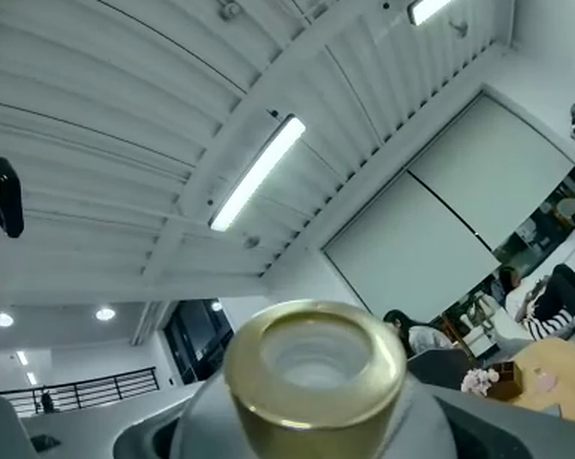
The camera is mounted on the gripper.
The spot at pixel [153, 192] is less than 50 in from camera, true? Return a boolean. false
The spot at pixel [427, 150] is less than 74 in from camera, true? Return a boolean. false
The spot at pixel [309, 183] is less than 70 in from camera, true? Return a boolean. false
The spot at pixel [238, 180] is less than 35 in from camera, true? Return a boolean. false
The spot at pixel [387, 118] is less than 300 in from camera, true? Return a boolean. true
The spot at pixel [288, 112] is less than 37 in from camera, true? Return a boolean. false
